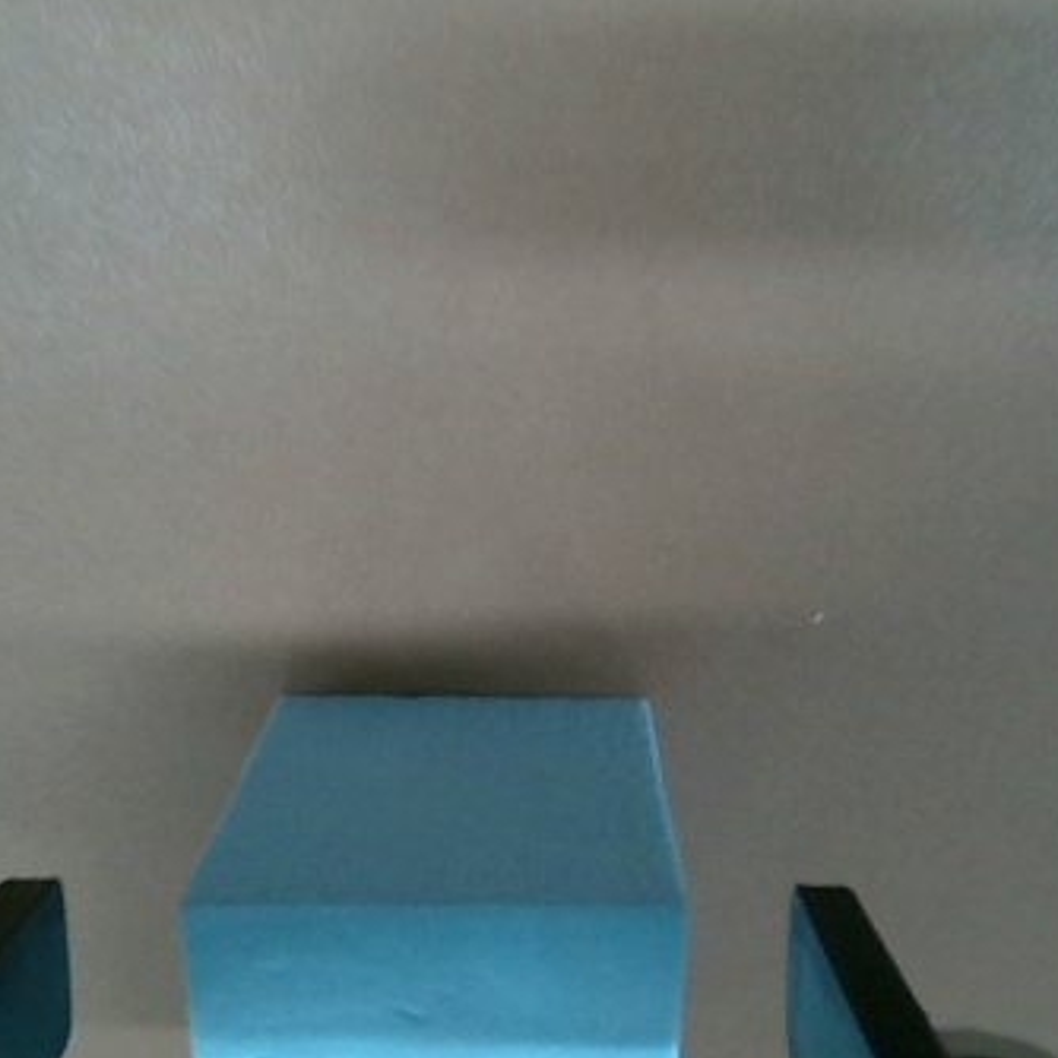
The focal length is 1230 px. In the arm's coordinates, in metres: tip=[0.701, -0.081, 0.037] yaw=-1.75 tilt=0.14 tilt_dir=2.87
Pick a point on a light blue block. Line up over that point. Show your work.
Light blue block: at (435, 907)
Going straight down, the gripper lands at: (427, 956)
Gap right in the image ≈ 0.004 m
Gap up in the image ≈ 0.018 m
Image right, in the arm's axes = (cos(yaw), sin(yaw)) = (cos(-1.75), sin(-1.75)) = (-0.178, -0.984)
Image up, in the arm's axes = (-sin(yaw), cos(yaw)) = (0.984, -0.178)
Move = gap right × image right + gap up × image up = 0.004 × (-0.178, -0.984) + 0.018 × (0.984, -0.178) = (0.017, -0.007) m
Target = tip + move = (0.701, -0.081) + (0.017, -0.007) = (0.718, -0.088) m
Distance to move = √(0.017² + (-0.007)²) = 0.018 m
Lined up before moving (within 0.02 m)? 0.018 < 0.02, so yes
